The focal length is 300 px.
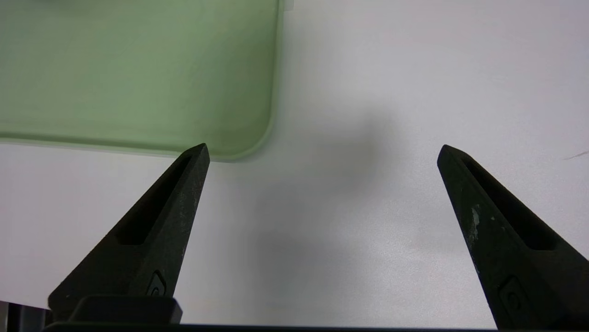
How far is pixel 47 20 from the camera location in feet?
0.809

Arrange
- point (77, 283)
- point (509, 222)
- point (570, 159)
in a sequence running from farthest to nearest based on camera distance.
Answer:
1. point (570, 159)
2. point (509, 222)
3. point (77, 283)

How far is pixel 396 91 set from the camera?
0.669 feet

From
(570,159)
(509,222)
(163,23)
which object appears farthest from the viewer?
(163,23)

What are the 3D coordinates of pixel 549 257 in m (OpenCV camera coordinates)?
(0.057, 0.020, 0.067)

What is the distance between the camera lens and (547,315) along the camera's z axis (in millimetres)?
61

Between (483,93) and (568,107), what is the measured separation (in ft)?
0.166

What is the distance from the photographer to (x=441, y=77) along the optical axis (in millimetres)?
199

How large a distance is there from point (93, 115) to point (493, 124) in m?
0.299

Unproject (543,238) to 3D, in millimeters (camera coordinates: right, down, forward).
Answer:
(61, 18, 74)

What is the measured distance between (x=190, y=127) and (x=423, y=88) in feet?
0.557

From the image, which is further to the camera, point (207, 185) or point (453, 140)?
point (207, 185)

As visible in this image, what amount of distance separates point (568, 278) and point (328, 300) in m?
0.172

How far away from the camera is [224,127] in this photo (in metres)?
0.223

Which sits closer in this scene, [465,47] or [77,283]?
[77,283]

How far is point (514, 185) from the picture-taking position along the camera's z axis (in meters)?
0.193

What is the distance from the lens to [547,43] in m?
0.188

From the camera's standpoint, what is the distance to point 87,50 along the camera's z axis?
0.791 ft

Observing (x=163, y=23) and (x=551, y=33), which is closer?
(x=551, y=33)

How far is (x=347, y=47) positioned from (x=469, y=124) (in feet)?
0.320

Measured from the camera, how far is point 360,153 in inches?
8.22

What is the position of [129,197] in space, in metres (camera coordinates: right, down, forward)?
(-0.136, 0.024, 0.240)
